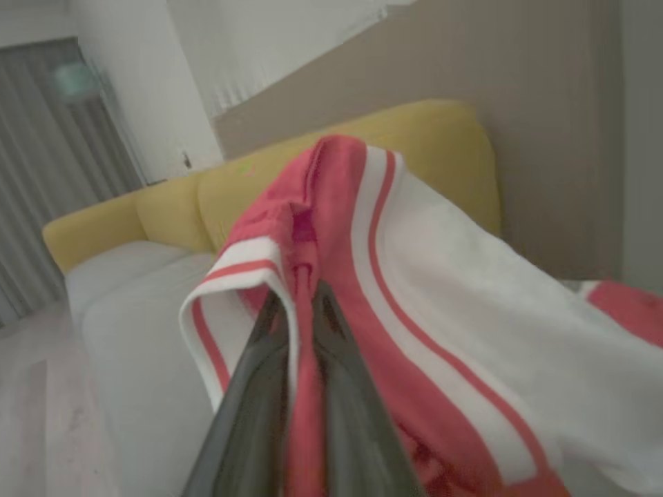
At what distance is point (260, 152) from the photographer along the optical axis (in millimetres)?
1088

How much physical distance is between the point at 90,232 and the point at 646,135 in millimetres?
2759

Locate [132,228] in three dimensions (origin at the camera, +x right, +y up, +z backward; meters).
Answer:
(-1.438, 0.146, -2.314)

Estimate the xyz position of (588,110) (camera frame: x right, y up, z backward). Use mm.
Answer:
(476, 257, -663)

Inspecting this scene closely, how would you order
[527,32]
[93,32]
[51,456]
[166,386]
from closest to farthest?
[166,386] → [527,32] → [51,456] → [93,32]

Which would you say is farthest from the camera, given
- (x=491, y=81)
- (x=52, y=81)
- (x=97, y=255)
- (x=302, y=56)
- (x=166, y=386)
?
(x=52, y=81)

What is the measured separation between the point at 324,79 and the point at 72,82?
2374 millimetres

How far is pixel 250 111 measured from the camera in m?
1.43

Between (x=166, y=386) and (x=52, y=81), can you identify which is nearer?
(x=166, y=386)

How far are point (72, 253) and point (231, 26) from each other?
177.8 centimetres

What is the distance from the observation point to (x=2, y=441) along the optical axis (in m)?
1.06

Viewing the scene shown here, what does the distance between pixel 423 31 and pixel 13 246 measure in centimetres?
335.3

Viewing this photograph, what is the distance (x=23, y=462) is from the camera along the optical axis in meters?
0.95

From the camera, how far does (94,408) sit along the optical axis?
1132 mm

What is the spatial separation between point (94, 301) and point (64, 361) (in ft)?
2.29

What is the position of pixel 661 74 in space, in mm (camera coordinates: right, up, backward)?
(717, 379, -771)

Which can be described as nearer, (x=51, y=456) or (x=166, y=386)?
(x=166, y=386)

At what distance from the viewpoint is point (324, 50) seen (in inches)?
53.28

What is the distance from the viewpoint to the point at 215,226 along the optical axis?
1394 millimetres

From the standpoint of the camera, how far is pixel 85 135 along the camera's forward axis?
282.4 centimetres

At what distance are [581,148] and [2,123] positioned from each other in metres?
3.66

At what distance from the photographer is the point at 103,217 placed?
7.264ft

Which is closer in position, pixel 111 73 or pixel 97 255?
pixel 97 255
